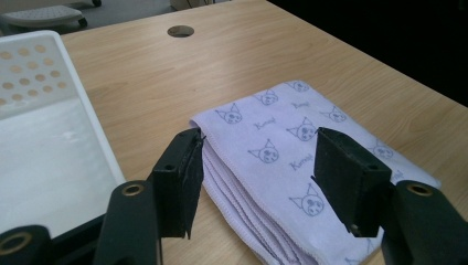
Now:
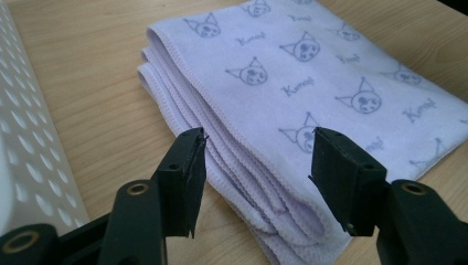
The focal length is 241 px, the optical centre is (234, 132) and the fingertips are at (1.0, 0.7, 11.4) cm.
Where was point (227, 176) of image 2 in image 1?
[254, 234]
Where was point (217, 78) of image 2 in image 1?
[243, 158]
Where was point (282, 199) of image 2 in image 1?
[294, 251]
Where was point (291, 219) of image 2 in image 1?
out of view
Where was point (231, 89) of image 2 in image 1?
[253, 167]
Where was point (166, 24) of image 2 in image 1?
[203, 116]
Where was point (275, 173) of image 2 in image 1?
[288, 233]
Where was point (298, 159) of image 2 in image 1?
[304, 220]
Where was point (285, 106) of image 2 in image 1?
[292, 179]
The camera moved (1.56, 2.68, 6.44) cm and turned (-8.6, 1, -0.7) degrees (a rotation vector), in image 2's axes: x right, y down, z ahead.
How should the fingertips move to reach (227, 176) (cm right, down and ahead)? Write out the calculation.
In image 1: (254, 234)
Lens distortion: small
Without the rotation = (254, 234) rotated by (8.6, -1, 0.7) degrees = (248, 194)
Shift in x = 248 - 227 = 21 px
Pixels from centre = 248 - 234 = 14 px
Depth = (focal length × move right - pixels from centre × move ahead) / shift = (241 × 1.56 - 14 × 6.44) / 21 = (375.96 - 90.16) / 21 = 285.8 / 21 = 13.6 cm
Right of the camera = (x - centre x) × depth / focal length = (227 - 234) × 13.6 / 241 = -0.4 cm
Down from the camera = (y - centre y) × depth / focal length = (176 - 132) × 13.6 / 241 = 2.5 cm
Offset = (right, down, depth) - fingertips = (-0.4, 2.5, 13.6) - (1.0, 0.7, 11.4) = (-1.4, 1.8, 2.2) cm
Would closing now pinch that exact spot? no
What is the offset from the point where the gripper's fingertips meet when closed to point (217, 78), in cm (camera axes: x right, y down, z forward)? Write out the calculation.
In image 1: (243, 158)
Lens distortion: small
Without the rotation = (243, 158) rotated by (8.6, -1, 0.7) degrees = (239, 122)
Shift in y = 122 - 78 = 44 px
Pixels from centre = 122 - 132 = -10 px
Depth = (focal length × move down - pixels from centre × move ahead) / shift = (241 × 2.68 - (-10) × 6.44) / 44 = (645.88 - (-64.4)) / 44 = 710.28 / 44 = 16.1 cm
Right of the camera = (x - centre x) × depth / focal length = (217 - 234) × 16.1 / 241 = -1.1 cm
Down from the camera = (y - centre y) × depth / focal length = (78 - 132) × 16.1 / 241 = -3.6 cm
Offset = (right, down, depth) - fingertips = (-1.1, -3.6, 16.1) - (1.0, 0.7, 11.4) = (-2.1, -4.3, 4.7) cm
Would closing now pinch that exact spot? no
